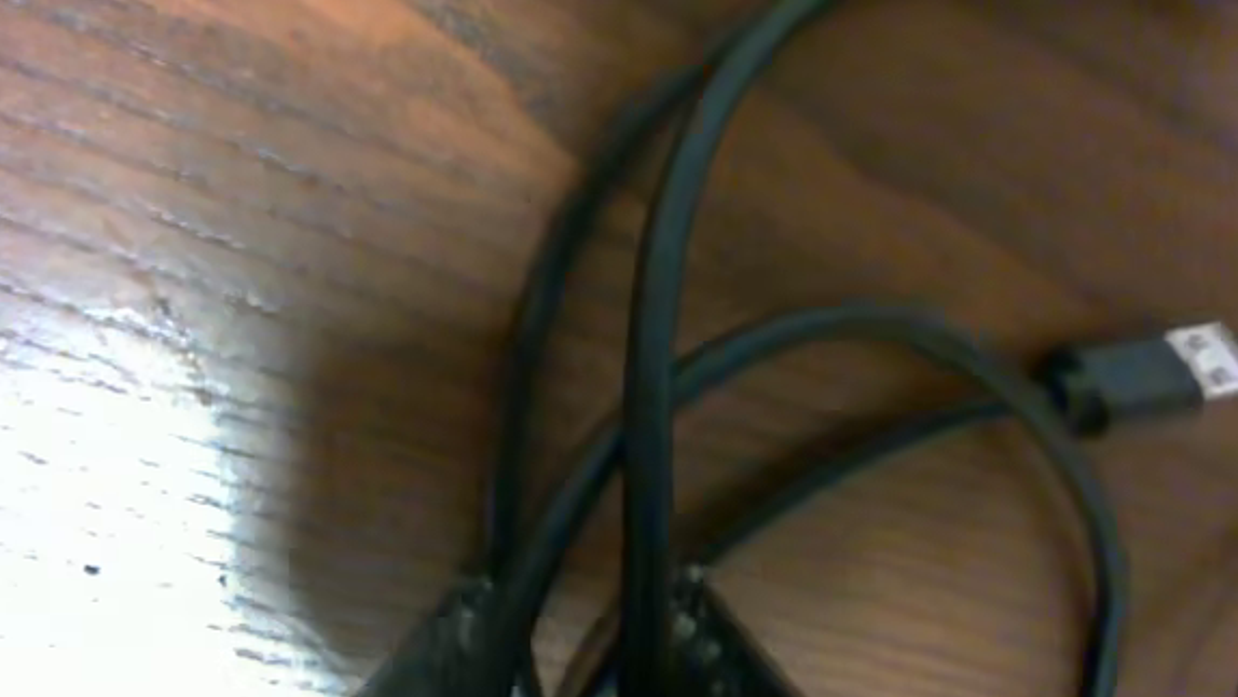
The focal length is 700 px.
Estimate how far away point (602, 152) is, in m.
0.090
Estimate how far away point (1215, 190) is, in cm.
11.5
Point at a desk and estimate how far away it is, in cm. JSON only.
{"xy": [70, 471], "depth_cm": 8.2}
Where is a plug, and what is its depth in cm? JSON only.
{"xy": [1148, 374], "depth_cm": 11.3}
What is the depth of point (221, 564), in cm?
8.9
